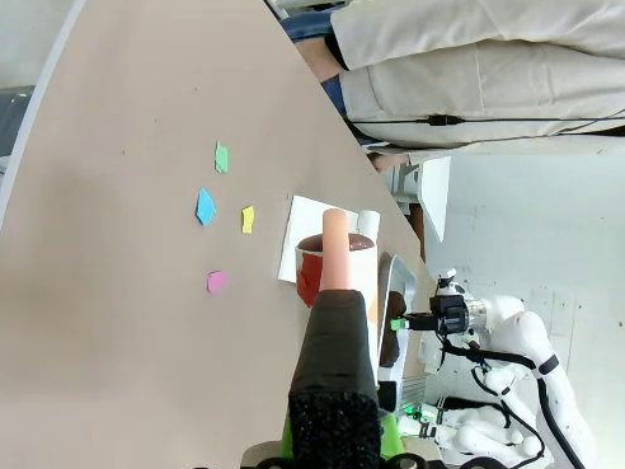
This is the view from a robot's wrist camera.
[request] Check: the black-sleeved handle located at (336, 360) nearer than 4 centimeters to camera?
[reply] no
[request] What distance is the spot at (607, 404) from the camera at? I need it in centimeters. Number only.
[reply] 294.6
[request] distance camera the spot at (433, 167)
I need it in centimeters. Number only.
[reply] 155.4
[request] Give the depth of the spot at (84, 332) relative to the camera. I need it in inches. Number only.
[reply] 10.8
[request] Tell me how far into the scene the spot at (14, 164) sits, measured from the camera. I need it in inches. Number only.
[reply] 8.8
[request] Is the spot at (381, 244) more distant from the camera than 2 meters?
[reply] no
